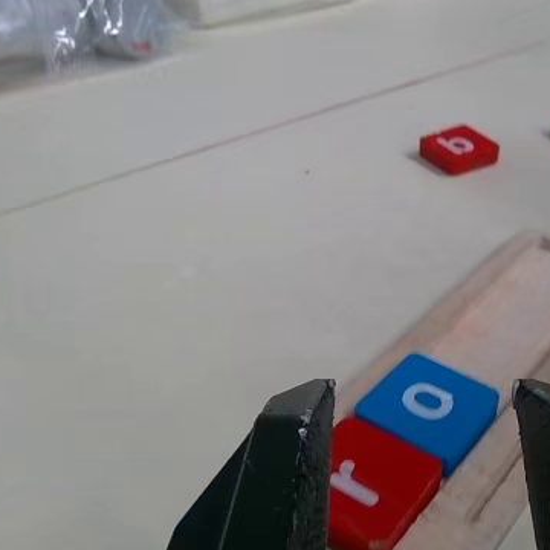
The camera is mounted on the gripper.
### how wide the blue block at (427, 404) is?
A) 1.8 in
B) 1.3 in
B) 1.3 in

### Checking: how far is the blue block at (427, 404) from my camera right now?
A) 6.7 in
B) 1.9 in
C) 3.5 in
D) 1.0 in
A) 6.7 in

